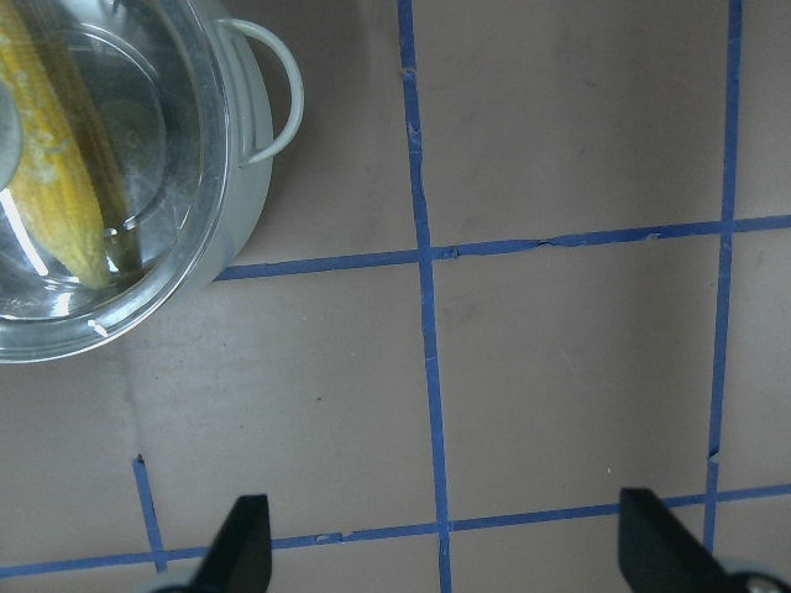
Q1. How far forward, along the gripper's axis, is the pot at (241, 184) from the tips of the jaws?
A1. That'd be 6.3 inches.

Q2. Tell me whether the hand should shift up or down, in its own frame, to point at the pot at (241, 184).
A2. Move the gripper up.

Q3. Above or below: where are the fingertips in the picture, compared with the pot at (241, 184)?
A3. The fingertips appear below the pot at (241, 184) in the picture.

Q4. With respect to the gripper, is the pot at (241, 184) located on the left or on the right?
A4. Hmm, left.

